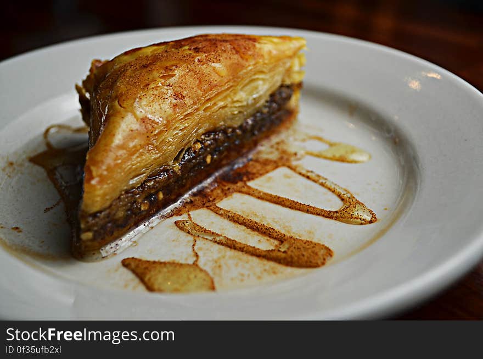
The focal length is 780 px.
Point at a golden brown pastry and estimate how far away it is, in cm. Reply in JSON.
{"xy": [176, 121], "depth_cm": 20.7}
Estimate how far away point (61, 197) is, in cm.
21.6
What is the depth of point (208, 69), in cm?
21.6
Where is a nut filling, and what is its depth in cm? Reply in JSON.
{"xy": [181, 174], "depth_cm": 21.7}
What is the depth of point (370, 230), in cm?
19.9
